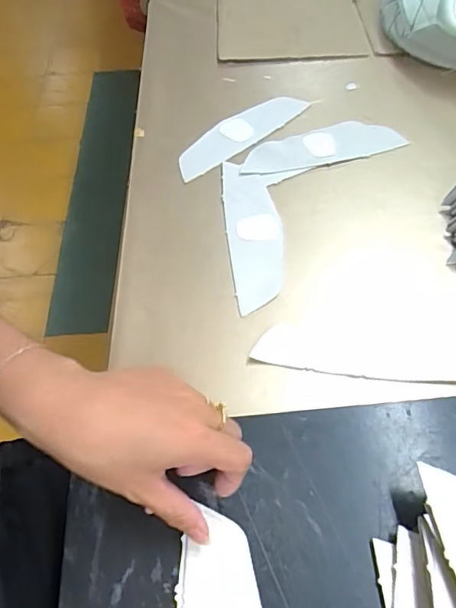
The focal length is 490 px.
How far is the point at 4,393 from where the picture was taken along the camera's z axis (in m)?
0.28

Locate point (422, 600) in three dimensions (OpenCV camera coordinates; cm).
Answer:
(11.3, 17.2, 28.8)

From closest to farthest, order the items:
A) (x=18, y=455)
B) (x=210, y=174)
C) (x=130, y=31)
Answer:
(x=18, y=455), (x=210, y=174), (x=130, y=31)

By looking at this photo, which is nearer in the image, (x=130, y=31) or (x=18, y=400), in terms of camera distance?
(x=18, y=400)

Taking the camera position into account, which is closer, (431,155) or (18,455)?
(18,455)

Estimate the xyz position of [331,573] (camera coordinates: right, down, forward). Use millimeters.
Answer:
(64, 168, 310)

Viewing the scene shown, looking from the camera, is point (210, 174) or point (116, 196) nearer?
point (210, 174)

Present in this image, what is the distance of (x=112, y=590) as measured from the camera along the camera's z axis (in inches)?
12.18

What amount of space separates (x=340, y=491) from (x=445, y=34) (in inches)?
21.28

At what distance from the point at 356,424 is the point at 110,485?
0.589ft

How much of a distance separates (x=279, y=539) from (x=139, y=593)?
0.09 meters

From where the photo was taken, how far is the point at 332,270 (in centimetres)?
45.5

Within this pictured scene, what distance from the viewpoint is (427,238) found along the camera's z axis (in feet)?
1.56

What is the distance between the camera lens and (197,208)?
0.52 metres

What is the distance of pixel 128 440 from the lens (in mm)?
271

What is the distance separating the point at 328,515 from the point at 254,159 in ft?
1.22

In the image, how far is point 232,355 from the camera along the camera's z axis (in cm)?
41.6

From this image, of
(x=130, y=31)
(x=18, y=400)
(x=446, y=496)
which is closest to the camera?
(x=18, y=400)

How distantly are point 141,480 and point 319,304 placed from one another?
0.23 m

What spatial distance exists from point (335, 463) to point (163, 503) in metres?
0.12

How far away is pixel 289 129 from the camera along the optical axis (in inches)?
22.79

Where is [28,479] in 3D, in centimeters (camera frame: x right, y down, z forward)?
(-17.5, 15.3, 43.3)

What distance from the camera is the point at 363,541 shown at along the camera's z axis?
31.7 centimetres
